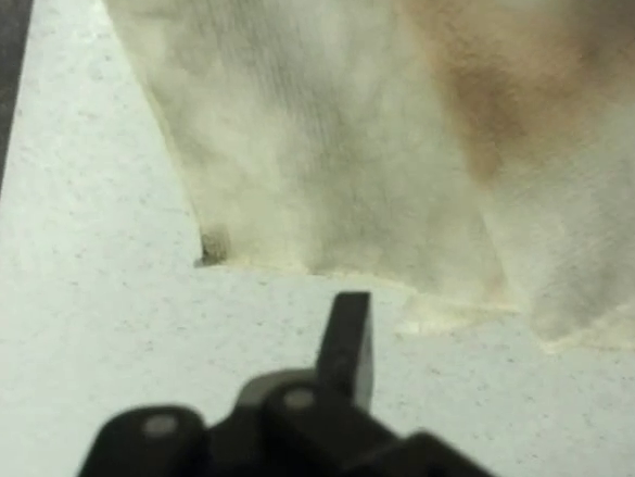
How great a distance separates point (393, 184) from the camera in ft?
0.83

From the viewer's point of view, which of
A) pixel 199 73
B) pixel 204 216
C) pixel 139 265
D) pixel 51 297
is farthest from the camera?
pixel 51 297

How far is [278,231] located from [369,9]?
0.10 metres

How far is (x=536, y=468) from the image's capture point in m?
0.37

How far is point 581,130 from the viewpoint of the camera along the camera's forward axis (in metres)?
0.19

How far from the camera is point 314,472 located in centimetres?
10.5

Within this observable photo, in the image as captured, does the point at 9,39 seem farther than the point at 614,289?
Yes

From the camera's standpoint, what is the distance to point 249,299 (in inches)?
12.61

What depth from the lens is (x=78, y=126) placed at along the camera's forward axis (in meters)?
0.27

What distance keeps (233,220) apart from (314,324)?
0.06m

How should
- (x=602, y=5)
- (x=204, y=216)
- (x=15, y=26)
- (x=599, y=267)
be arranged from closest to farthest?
(x=602, y=5) < (x=599, y=267) < (x=204, y=216) < (x=15, y=26)

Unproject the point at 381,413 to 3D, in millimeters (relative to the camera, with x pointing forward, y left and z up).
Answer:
(364, -30, -79)

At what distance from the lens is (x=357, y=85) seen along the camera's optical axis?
22.8cm

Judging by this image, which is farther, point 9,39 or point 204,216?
point 9,39

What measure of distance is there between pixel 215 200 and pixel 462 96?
0.11 meters

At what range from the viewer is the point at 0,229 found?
32.5cm

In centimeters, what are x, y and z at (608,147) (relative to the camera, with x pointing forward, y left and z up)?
(19.0, -7.2, 2.3)

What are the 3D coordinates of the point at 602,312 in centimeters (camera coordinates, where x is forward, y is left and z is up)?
(20.9, -7.8, -2.0)

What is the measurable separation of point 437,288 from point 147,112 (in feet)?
0.38

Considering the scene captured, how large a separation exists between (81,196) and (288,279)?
0.08 metres

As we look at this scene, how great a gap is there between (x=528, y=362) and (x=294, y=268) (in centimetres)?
10.0

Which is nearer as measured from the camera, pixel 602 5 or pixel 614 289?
pixel 602 5

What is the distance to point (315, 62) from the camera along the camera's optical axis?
22.6 centimetres
